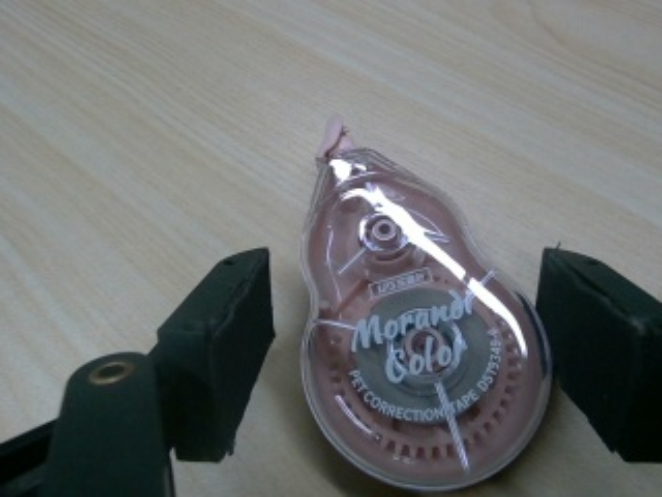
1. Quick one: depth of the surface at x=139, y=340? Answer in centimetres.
11.6 cm
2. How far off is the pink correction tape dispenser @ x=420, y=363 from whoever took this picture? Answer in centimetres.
7.6 cm
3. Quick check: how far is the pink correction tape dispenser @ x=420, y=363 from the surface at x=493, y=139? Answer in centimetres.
8.3 cm
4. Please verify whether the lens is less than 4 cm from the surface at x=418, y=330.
no
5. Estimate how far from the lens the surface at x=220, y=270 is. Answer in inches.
3.3 in
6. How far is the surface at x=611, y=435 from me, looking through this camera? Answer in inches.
2.6 in
